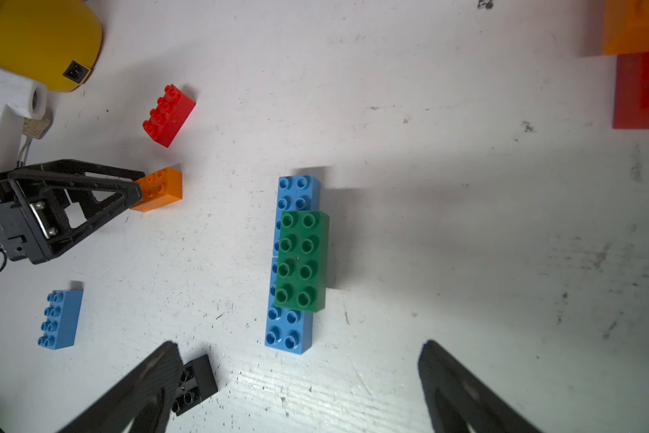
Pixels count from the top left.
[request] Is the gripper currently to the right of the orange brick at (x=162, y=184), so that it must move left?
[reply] yes
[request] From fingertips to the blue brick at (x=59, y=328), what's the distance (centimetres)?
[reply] approximately 36.6 cm
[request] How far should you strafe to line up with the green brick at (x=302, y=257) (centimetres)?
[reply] 0.1 cm to the right
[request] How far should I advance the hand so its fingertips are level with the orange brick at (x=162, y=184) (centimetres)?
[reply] approximately 18.7 cm
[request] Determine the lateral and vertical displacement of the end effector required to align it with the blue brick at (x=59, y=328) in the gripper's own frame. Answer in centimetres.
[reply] 29.6 cm to the left and 16.1 cm down
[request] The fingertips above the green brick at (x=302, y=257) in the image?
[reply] no
